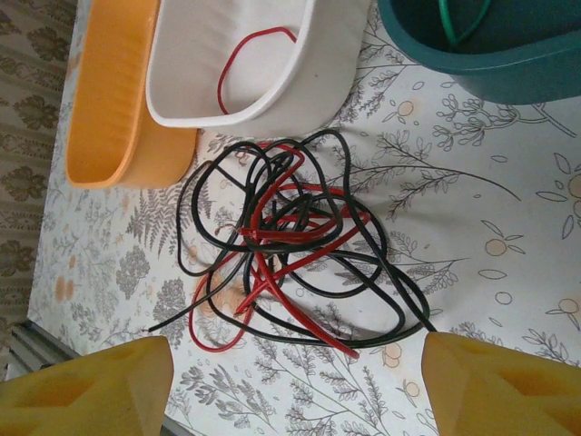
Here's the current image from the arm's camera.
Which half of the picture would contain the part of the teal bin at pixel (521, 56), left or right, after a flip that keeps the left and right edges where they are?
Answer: right
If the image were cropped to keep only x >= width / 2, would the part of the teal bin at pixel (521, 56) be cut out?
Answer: no
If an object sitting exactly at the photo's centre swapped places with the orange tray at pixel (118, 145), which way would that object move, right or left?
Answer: left
